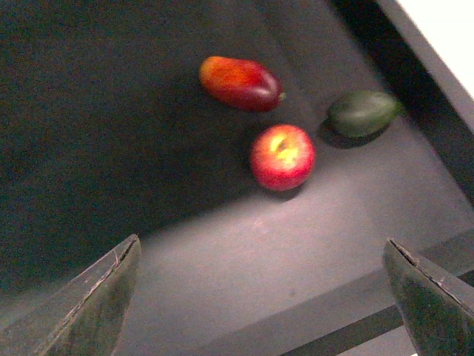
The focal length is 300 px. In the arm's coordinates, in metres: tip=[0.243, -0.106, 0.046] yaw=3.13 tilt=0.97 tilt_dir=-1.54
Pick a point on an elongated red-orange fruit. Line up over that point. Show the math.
Elongated red-orange fruit: pixel (242, 84)
Going straight down, the gripper lands at: (255, 299)
Gap right in the image ≈ -0.015 m
Gap up in the image ≈ 0.264 m
Image right, in the arm's axes = (cos(yaw), sin(yaw)) = (cos(3.13), sin(3.13)) = (-1.000, 0.012)
Image up, in the arm's axes = (-sin(yaw), cos(yaw)) = (-0.012, -1.000)
Move = gap right × image right + gap up × image up = -0.015 × (-1.000, 0.012) + 0.264 × (-0.012, -1.000) = (0.012, -0.264) m
Target = tip + move = (0.243, -0.106) + (0.012, -0.264) = (0.255, -0.370) m
Length of the move = √(0.012² + (-0.264)²) = 0.264 m
Lined up before moving (within 0.02 m)? 0.264 ≥ 0.02, so no
